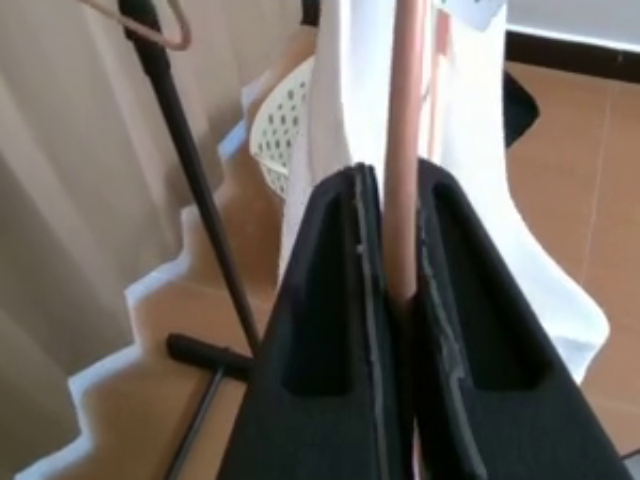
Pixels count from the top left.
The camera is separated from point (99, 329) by 117.8 cm.
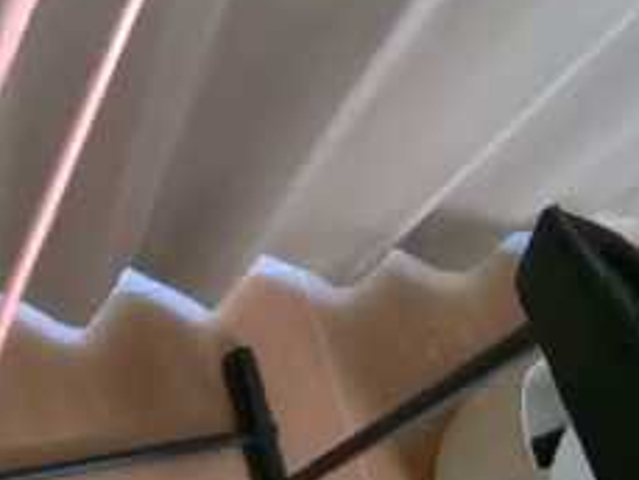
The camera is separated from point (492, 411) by 113.8 cm.
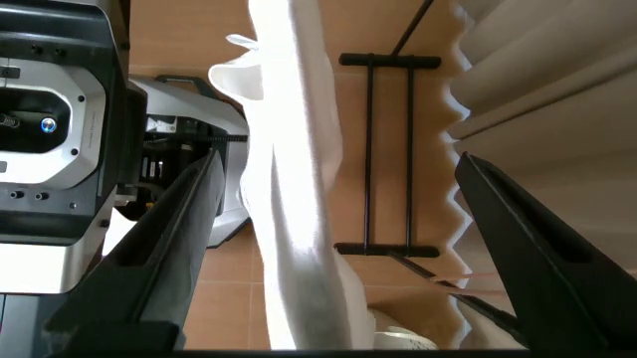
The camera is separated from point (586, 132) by 67.8 cm.
